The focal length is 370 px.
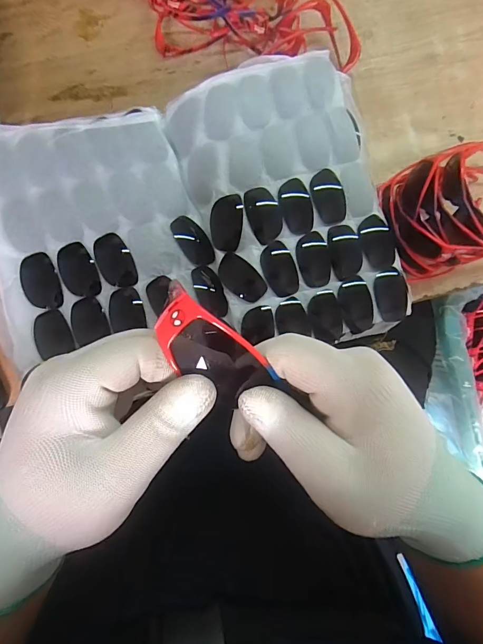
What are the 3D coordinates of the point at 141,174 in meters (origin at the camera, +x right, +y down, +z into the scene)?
(-0.099, -0.146, 0.365)

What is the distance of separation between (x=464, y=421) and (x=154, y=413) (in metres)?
0.542

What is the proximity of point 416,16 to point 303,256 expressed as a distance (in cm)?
41.7

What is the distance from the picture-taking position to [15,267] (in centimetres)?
35.0

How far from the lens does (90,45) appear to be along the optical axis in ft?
1.593

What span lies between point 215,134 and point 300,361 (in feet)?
0.941

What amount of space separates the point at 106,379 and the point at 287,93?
34.8 cm

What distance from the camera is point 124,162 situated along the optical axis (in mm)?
364

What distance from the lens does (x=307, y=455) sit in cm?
16.9

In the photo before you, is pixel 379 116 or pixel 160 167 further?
pixel 379 116

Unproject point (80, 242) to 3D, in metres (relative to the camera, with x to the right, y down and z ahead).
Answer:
(-0.159, -0.079, 0.362)

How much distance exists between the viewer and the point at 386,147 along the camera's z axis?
1.681ft

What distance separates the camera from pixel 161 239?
367 mm

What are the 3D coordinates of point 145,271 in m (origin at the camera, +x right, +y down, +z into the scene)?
(-0.094, -0.050, 0.362)

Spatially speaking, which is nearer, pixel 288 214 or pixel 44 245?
pixel 44 245

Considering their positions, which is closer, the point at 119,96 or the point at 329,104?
the point at 329,104

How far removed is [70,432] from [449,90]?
62.6 centimetres

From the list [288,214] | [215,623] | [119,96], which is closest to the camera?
[215,623]

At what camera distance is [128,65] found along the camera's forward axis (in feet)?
1.610

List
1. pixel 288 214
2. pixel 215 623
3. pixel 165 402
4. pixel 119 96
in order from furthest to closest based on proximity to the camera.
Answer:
pixel 119 96, pixel 288 214, pixel 215 623, pixel 165 402

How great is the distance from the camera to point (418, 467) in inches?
6.60

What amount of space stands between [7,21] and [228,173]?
39.2 centimetres

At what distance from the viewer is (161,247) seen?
0.367 m
